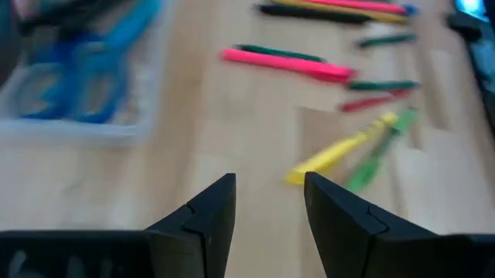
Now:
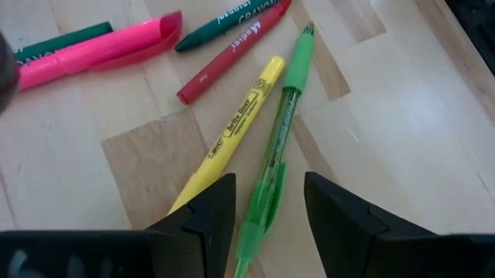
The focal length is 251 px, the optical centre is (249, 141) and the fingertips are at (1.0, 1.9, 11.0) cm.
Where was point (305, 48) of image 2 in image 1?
[407, 116]
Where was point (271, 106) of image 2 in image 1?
[381, 133]
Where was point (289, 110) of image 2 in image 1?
[391, 139]
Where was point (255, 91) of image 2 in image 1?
[377, 121]
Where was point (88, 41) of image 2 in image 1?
[307, 60]
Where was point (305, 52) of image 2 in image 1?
[407, 118]
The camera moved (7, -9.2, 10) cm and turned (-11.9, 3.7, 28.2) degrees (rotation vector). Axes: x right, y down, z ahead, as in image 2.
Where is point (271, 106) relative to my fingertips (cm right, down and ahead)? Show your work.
Match in image 1: (381, 133)
Lens distortion: small
Corrected for the turn = (381, 133) rotated by (11.9, -3.7, -28.2) degrees = (336, 23)
Disparity in y = 23 − 106 = -83 px
Pixels from centre = 23 − 141 = -118 px
Depth = (focal length × move down − pixels from centre × move ahead) ÷ disparity = (251 × (-9.2) − (-118) × 10) ÷ (-83) = (-2309.2 − (-1180)) ÷ (-83) = -1129.2 ÷ (-83) = 13.6 cm
Right of the camera = (x − centre x) × depth ÷ focal length = (271 − 249) × 13.6 ÷ 251 = 1.2 cm
Down from the camera = (y − centre y) × depth ÷ focal length = (106 − 141) × 13.6 ÷ 251 = -1.9 cm
Offset = (right, down, depth) − fingertips = (1.2, -1.9, 13.6) − (1.0, 1.9, 11.0) = (0.2, -3.8, 2.6) cm
Would the fingertips close on that exact spot? no
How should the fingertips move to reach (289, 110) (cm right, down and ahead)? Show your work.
Match in image 1: (391, 139)
Lens distortion: small
Corrected for the turn = (391, 139) rotated by (11.9, -3.7, -28.2) degrees = (347, 24)
Disparity in y = 24 − 110 = -86 px
Pixels from centre = 24 − 141 = -117 px
Depth = (focal length × move down − pixels from centre × move ahead) ÷ disparity = (251 × (-9.2) − (-117) × 10) ÷ (-86) = (-2309.2 − (-1170)) ÷ (-86) = -1139.2 ÷ (-86) = 13.2 cm
Right of the camera = (x − centre x) × depth ÷ focal length = (289 − 249) × 13.2 ÷ 251 = 2.1 cm
Down from the camera = (y − centre y) × depth ÷ focal length = (110 − 141) × 13.2 ÷ 251 = -1.6 cm
Offset = (right, down, depth) − fingertips = (2.1, -1.6, 13.2) − (1.0, 1.9, 11.0) = (1.1, -3.5, 2.2) cm
Would the fingertips close on that exact spot? no
